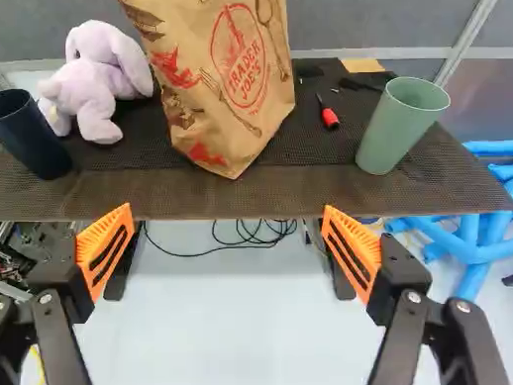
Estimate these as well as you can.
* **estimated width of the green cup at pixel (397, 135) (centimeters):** 9.0
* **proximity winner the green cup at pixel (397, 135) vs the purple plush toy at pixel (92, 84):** green cup
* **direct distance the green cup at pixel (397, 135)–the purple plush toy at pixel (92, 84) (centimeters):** 61.6
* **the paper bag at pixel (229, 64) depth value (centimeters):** 43.7
